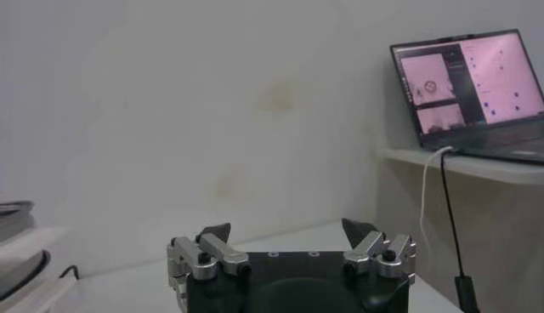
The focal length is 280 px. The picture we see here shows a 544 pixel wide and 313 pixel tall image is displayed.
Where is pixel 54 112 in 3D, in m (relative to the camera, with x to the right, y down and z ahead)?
(-0.436, -0.098, 0.551)

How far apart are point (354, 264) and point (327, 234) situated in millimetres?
525

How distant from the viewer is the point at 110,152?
0.58 m

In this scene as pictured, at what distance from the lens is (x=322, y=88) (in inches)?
26.43

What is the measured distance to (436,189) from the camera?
2.578 feet

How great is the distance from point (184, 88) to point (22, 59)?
296mm

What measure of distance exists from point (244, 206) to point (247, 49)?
355 millimetres

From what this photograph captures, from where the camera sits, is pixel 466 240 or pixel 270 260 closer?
pixel 270 260

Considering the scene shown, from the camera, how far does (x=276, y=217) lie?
0.69 m

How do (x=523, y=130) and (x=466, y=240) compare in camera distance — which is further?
(x=466, y=240)

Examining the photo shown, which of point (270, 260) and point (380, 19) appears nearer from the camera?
point (270, 260)

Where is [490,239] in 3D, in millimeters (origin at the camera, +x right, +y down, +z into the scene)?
(662, 236, 847)

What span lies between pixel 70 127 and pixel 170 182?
0.734 ft

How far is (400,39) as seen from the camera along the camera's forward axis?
0.71 m

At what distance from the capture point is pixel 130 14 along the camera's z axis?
0.56m

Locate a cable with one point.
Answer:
(451,220)

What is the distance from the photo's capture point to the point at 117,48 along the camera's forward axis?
0.56 m

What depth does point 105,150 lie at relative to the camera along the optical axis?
579 mm
